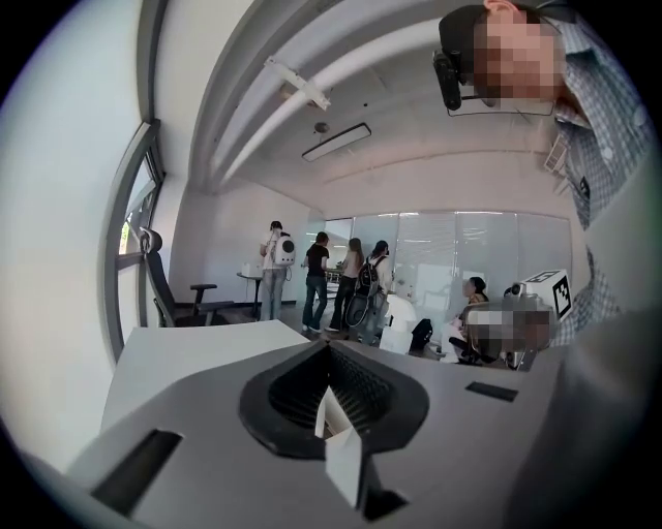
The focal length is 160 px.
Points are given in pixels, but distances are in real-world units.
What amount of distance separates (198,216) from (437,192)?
14.211 ft

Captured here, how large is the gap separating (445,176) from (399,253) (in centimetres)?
179.7

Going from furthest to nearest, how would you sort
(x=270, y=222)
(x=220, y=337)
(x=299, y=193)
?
(x=299, y=193) > (x=270, y=222) > (x=220, y=337)

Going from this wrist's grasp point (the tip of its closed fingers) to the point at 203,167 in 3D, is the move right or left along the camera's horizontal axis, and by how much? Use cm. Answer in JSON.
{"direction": "left", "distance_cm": 154.1}

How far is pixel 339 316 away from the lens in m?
2.647

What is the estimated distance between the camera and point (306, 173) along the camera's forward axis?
3.773 metres

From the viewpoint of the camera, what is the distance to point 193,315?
1.134m

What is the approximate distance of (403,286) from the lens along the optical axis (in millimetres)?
2739

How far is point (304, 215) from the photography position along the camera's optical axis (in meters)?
3.864

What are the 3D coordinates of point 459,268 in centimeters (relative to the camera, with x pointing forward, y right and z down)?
(222.3, 222.1, 5.8)

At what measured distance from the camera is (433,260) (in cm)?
251.9

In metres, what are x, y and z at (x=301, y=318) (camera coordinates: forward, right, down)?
(3.165, -0.598, 1.143)

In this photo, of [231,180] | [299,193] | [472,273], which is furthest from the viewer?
[299,193]

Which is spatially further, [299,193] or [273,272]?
[299,193]

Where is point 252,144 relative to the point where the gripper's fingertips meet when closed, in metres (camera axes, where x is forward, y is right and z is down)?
(0.969, -0.678, -1.108)

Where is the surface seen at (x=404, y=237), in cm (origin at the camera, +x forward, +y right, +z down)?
(291.5, 149.6, -55.3)

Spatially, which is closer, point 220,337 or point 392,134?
point 220,337

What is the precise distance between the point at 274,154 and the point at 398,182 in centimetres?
278.5

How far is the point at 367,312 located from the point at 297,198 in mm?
3089

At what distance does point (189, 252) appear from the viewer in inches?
82.34

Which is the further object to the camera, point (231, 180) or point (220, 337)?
point (231, 180)

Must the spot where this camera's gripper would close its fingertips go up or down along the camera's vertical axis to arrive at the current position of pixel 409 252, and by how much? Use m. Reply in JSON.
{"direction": "up", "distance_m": 0.289}

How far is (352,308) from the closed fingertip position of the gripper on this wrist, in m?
2.449

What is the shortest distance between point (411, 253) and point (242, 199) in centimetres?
343.4

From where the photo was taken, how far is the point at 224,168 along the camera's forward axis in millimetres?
1708

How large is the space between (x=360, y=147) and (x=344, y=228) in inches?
76.14

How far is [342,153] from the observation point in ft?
9.609
